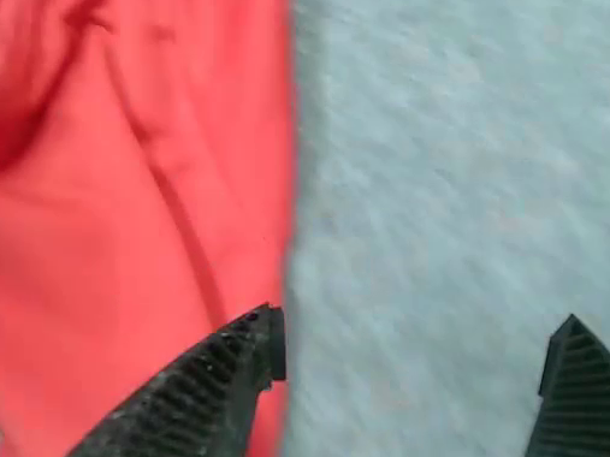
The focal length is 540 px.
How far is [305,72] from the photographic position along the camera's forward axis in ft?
0.805

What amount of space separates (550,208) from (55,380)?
23.3 cm

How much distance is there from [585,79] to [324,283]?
0.505ft

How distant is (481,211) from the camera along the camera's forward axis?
254 mm

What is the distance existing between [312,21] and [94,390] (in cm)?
18.6

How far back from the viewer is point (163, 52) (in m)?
0.248

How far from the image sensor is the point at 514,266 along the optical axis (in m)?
0.255

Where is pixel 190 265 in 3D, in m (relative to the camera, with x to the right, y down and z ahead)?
(-0.050, 0.016, 0.241)

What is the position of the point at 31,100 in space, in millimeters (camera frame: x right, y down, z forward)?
(-119, -56, 241)

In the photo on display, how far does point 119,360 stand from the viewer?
23.7cm

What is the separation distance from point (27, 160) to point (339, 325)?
15.9 centimetres

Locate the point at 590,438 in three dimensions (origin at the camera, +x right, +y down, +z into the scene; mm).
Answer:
(44, 32, 84)

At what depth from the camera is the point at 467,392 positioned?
0.835 feet

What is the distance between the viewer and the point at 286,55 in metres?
0.245

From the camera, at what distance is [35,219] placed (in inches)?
9.38

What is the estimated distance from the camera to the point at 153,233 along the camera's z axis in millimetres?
241

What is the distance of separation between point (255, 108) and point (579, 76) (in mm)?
151

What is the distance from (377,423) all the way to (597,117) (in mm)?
175
